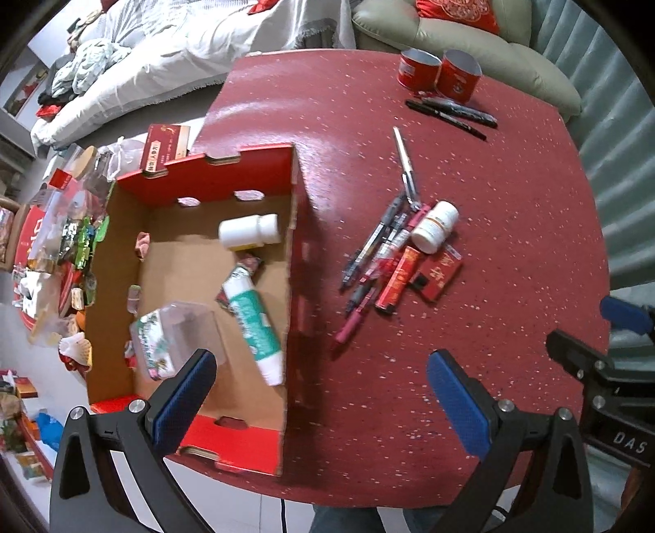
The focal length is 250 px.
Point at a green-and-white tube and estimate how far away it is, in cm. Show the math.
Location: (256, 323)
Opposite edges: (241, 331), (268, 320)
Apparent size = √((268 − 241)² + (331 − 320)²) = 29 px
Real size ≈ 2.9 cm
Distance = focal length × real size ÷ apparent size = 250 × 2.9 ÷ 29 = 25.0 cm
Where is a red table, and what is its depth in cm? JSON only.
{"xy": [511, 245], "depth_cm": 25.7}
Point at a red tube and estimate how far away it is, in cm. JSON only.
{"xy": [396, 282], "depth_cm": 25.2}
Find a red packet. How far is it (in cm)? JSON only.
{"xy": [440, 272], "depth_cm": 25.0}
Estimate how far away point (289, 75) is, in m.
0.341
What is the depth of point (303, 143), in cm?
30.6
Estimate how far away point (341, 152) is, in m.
0.299
